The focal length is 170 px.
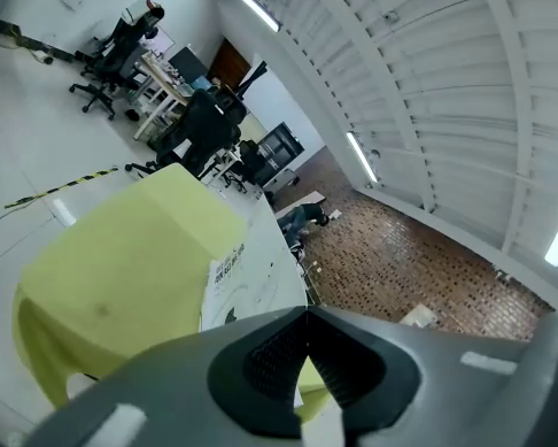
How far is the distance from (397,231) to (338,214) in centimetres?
175.8

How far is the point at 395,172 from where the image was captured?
3.069 m

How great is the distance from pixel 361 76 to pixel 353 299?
11.719 ft

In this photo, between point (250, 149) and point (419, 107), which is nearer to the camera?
point (419, 107)

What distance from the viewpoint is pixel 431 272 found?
6.325 ft

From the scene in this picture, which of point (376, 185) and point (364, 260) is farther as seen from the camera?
point (376, 185)

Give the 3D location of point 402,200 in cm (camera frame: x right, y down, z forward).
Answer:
(260.9, -49.9, 313.3)

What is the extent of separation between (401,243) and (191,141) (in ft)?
11.093

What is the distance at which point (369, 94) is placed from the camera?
2.132 meters

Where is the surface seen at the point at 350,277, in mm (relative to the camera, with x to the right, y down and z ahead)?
(1292, 995, 2911)

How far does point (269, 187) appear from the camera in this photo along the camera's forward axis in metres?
6.968

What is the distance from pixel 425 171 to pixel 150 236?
10.941 feet

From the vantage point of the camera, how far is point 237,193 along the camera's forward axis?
4140 millimetres

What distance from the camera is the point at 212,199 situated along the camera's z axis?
63.1cm

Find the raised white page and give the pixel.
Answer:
[248,276]

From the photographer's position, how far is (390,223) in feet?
9.924

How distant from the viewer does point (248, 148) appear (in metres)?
3.908

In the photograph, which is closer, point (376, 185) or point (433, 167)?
point (433, 167)
